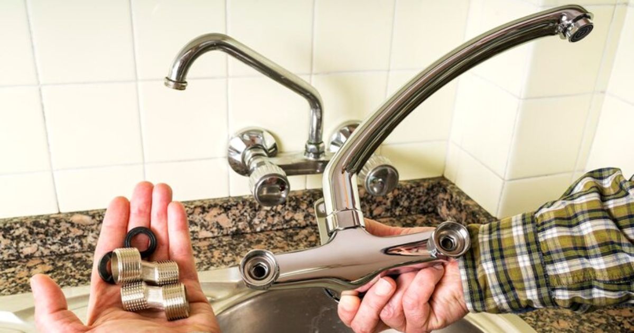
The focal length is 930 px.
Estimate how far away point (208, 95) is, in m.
0.873
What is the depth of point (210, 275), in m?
0.871
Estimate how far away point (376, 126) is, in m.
0.703
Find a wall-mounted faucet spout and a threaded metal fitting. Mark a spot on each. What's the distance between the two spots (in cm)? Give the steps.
Wall-mounted faucet spout: at (422, 91), depth ≈ 71.3 cm
Threaded metal fitting: at (141, 268), depth ≈ 73.8 cm
Difference across the image ≈ 26.1 cm
Depth difference = 73.8 - 71.3 = 2.5 cm
Distance = √(difference across the image² + depth difference²) = √(26.1² + 2.5²) = 26.2 cm
